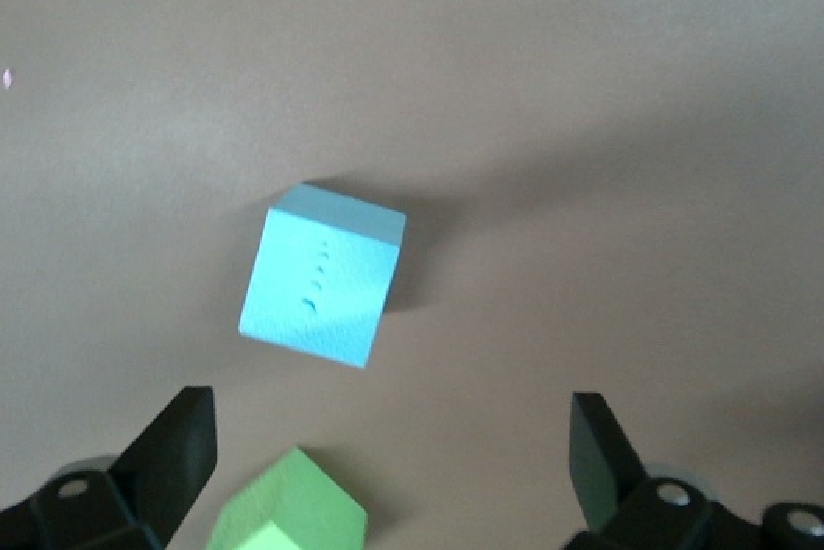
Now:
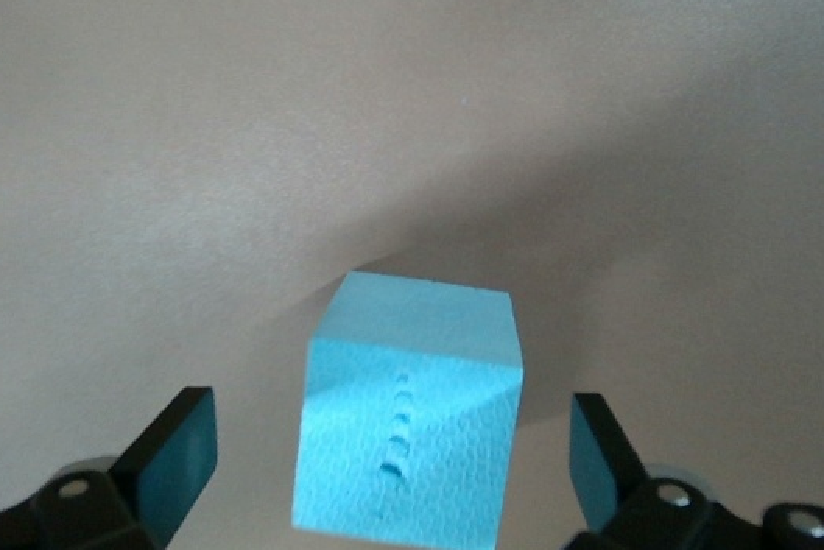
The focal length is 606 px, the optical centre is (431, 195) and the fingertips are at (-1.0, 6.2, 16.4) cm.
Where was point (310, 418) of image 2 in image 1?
[261, 260]
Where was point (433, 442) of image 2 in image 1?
[337, 288]
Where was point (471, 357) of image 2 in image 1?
[369, 237]
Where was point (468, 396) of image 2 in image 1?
[362, 260]
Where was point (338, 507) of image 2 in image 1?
[270, 321]
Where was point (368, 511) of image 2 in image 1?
[289, 327]
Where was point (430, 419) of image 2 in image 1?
[337, 272]
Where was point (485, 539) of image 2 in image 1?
[361, 356]
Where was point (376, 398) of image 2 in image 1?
[305, 253]
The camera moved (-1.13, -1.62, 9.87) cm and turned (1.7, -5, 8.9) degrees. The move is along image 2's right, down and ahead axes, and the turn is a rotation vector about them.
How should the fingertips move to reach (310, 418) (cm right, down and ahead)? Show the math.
Match in image 1: (261, 260)
Lens distortion: small
Corrected for the turn = (261, 260) rotated by (-1.7, 5, -8.9) degrees = (329, 298)
Shift in y = 298 − 418 = -120 px
Pixels from centre = 298 − 195 = 103 px
Depth = (focal length × move down − pixels from centre × move ahead) ÷ shift = (606 × (-1.62) − 103 × 9.87) ÷ (-120) = (-981.72 − 1016.61) ÷ (-120) = -1998.33 ÷ (-120) = 16.7 cm
Right of the camera = (x − centre x) × depth ÷ focal length = (310 − 431) × 16.7 ÷ 606 = -3.3 cm
Down from the camera = (y − centre y) × depth ÷ focal length = (418 − 195) × 16.7 ÷ 606 = 6.1 cm
From the fingertips = (right, down, depth) − fingertips = (-3.3, 6.1, 16.7) − (-1.0, 6.2, 16.4) = (-2.3, -0.1, 0.3) cm
Is that point where the fingertips would close? maybe
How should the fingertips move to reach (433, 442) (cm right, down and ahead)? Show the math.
Match in image 1: (337, 288)
Lens distortion: small
Corrected for the turn = (337, 288) rotated by (-1.7, 5, -8.9) degrees = (407, 315)
Shift in y = 315 − 442 = -127 px
Pixels from centre = 315 − 195 = 120 px
Depth = (focal length × move down − pixels from centre × move ahead) ÷ shift = (606 × (-1.62) − 120 × 9.87) ÷ (-127) = (-981.72 − 1184.4) ÷ (-127) = -2166.12 ÷ (-127) = 17.1 cm
Right of the camera = (x − centre x) × depth ÷ focal length = (433 − 431) × 17.1 ÷ 606 = 0.1 cm
Down from the camera = (y − centre y) × depth ÷ focal length = (442 − 195) × 17.1 ÷ 606 = 7.0 cm
From the fingertips = (right, down, depth) − fingertips = (0.1, 7.0, 17.1) − (-1.0, 6.2, 16.4) = (1.1, 0.8, 0.7) cm
Is that point where the fingertips would close? maybe
